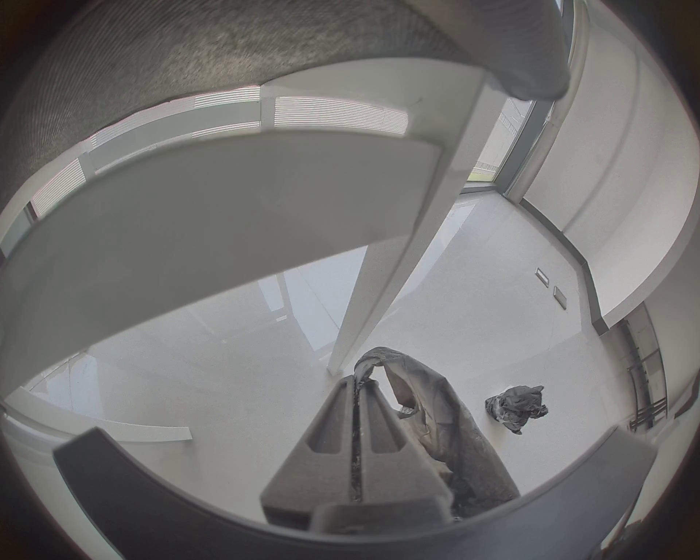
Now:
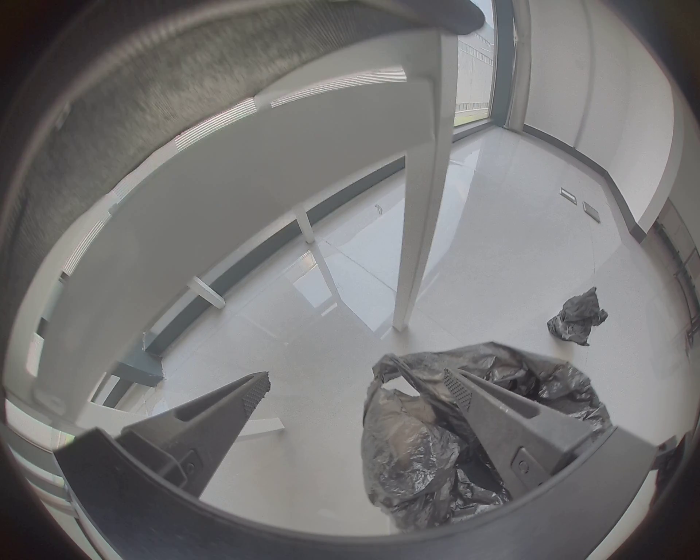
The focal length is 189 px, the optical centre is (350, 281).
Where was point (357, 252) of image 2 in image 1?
[316, 278]
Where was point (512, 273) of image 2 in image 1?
[465, 343]
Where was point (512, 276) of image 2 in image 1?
[463, 346]
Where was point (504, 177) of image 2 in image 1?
[487, 243]
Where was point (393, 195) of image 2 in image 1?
hidden
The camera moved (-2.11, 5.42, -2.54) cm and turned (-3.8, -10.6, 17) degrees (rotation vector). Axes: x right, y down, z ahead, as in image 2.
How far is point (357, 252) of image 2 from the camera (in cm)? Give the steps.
In image 1: (316, 278)
Lens distortion: small
Without the rotation = (316, 278) rotated by (3.8, 10.6, -17) degrees = (350, 271)
Shift in y = 271 - 252 = 19 px
Pixels from centre = 271 - 281 = -10 px
Depth = (focal length × move down - pixels from centre × move ahead) / shift = (189 × 5.42 - (-10) × (-2.54)) / 19 = (1024.38 - 25.4) / 19 = 998.98 / 19 = 52.6 cm
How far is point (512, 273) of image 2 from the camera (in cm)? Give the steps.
In image 1: (465, 343)
Lens distortion: too large to triangulate
Depth by eye ≈ 41.9 cm
